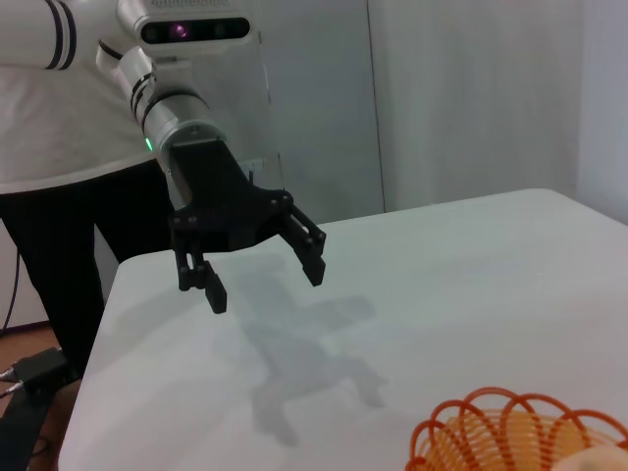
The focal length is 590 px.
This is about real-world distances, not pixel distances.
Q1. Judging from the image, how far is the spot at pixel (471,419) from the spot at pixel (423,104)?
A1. Around 111.5 cm.

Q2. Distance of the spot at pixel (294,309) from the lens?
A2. That's 59.2 cm.

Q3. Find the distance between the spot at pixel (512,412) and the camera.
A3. Around 34.5 cm.

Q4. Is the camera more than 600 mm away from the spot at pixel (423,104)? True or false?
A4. true

